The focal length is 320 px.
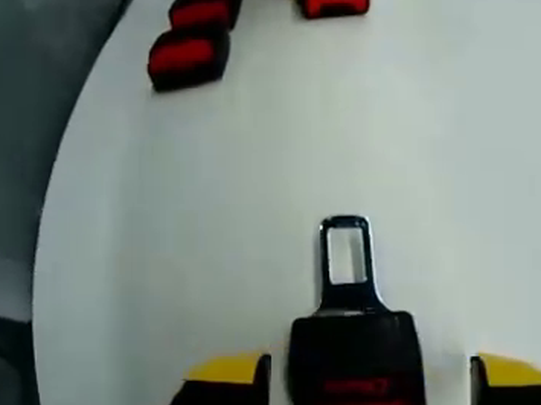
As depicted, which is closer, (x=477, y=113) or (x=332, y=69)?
(x=477, y=113)

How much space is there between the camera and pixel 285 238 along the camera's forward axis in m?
0.158

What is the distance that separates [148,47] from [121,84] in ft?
0.142

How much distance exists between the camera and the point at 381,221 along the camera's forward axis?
0.151 metres

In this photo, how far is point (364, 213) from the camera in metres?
0.155

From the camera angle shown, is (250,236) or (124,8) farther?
(124,8)

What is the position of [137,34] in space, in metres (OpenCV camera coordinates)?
(-0.140, -0.161, 0.268)

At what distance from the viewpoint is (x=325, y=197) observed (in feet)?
0.533

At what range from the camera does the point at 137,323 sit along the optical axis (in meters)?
0.156

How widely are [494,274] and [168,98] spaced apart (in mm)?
232

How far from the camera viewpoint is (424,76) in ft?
0.601

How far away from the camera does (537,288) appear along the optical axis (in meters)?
0.119

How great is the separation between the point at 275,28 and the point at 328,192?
0.487 feet

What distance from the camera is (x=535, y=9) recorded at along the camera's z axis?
0.669ft

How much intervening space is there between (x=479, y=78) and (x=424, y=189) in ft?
0.339

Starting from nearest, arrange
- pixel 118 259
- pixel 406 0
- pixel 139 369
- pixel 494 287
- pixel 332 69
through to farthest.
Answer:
1. pixel 494 287
2. pixel 139 369
3. pixel 118 259
4. pixel 332 69
5. pixel 406 0

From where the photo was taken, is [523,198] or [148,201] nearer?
[523,198]

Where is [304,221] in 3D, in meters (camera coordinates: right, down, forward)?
(0.017, 0.009, 0.159)

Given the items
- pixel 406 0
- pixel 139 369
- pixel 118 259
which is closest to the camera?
pixel 139 369

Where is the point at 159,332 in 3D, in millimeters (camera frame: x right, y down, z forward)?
(-61, 65, 152)

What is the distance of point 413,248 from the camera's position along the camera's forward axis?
5.62 inches

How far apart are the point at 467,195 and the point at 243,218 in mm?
119

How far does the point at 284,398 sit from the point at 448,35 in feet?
0.867
